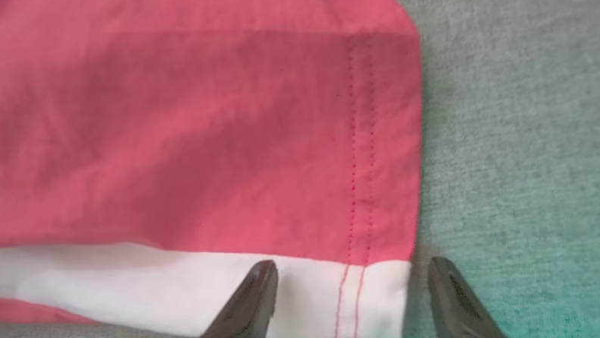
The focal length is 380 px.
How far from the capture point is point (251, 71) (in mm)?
115

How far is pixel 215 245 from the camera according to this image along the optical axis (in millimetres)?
125

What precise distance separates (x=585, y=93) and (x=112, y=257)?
15.6 centimetres

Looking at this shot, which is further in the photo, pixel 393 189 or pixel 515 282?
pixel 393 189

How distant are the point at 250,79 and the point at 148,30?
3.2 centimetres

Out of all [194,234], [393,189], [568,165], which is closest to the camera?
[568,165]

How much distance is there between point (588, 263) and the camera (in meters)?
0.08

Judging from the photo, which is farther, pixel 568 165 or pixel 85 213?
pixel 85 213

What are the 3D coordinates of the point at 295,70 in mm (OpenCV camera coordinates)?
(-1, -28, 114)

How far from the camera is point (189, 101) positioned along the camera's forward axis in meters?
0.12

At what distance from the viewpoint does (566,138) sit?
86 millimetres

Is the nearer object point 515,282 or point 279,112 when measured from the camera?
point 515,282

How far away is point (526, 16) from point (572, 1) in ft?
0.04

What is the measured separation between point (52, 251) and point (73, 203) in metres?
0.04

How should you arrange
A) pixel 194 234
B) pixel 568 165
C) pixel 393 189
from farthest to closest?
pixel 194 234
pixel 393 189
pixel 568 165

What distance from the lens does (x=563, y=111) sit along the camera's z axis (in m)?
0.09

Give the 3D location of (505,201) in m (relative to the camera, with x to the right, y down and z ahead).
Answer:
(0.051, 0.008, 0.088)

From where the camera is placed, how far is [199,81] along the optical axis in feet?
0.39

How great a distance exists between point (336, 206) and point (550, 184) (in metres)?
0.06

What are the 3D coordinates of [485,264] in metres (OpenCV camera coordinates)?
(0.047, 0.024, 0.087)

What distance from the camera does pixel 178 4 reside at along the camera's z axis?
12.0cm

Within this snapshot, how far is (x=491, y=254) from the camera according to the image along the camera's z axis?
0.286 feet

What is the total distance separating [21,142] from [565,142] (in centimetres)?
16.1
